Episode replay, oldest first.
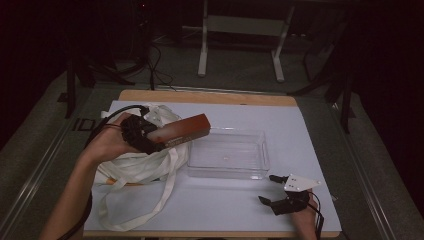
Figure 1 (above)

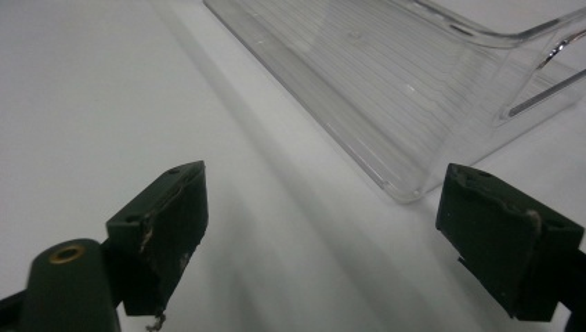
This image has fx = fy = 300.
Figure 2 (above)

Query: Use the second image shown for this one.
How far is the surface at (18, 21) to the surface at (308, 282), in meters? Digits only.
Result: 0.296
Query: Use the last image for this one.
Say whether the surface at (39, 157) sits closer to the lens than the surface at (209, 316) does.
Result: no
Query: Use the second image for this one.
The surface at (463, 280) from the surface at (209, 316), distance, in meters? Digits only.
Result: 0.094
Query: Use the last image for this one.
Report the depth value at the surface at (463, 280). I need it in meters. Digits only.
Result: 0.113
